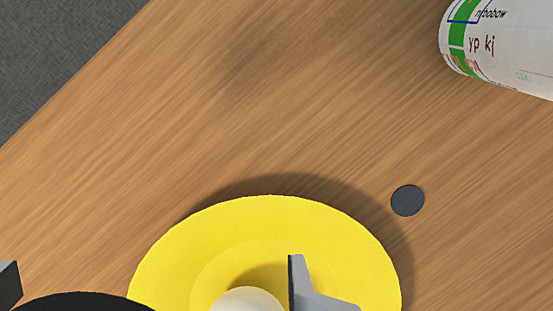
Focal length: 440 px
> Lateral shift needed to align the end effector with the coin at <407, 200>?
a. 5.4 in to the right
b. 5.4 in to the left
a.
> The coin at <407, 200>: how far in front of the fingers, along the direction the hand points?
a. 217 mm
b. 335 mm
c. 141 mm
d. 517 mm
c.
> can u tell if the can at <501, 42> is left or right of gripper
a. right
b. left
a.
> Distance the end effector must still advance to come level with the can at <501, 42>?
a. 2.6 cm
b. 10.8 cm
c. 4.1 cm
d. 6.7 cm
d.
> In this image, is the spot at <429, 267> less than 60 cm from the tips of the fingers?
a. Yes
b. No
a.
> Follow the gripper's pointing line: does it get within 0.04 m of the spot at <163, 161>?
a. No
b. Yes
b.
